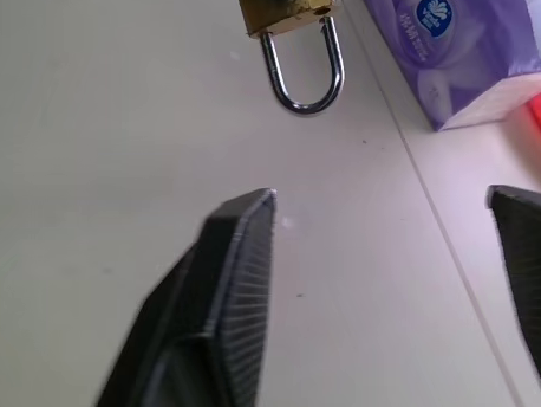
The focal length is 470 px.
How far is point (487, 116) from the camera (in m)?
0.34
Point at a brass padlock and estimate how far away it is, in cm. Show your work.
Location: (271, 14)
Endpoints: (249, 31), (335, 3)
Apparent span = sqrt((335 - 249)^2 + (31 - 3)^2) = 90 px
True span: about 2.6 cm
Distance = focal length * true span / apparent span = 470 * 2.6 / 90 = 13.6 cm
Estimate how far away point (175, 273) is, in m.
0.07
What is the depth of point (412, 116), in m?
0.32
